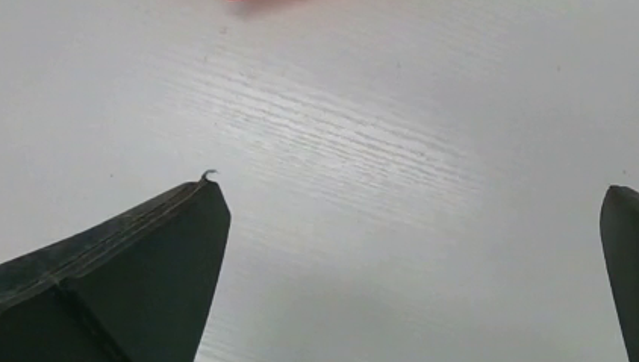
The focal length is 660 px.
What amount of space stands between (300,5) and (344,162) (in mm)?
88

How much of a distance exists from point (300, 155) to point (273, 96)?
0.112 feet

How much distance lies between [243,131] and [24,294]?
26.2cm

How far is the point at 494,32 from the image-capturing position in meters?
0.349

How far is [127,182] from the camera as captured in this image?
1.147 feet

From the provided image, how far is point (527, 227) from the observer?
0.342 meters

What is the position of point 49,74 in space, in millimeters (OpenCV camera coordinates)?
(-134, -55, 354)

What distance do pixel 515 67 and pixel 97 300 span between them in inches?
11.50

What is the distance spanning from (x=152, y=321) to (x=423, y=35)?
26.5 cm

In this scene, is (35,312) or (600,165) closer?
(35,312)

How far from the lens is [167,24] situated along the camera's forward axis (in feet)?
1.163

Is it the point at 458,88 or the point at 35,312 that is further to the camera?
the point at 458,88

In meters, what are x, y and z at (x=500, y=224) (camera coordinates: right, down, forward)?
(0.097, 0.023, 0.343)

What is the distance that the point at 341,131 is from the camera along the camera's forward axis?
34.8 cm

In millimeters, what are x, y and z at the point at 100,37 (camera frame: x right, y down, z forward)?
(-110, -75, 355)

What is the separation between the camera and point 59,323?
95 millimetres

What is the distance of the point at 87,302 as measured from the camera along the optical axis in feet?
0.331

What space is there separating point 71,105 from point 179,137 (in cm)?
5.5

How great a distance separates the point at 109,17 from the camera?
0.355 m

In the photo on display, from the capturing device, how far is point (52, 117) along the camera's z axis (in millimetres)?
353

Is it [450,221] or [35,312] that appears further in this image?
[450,221]
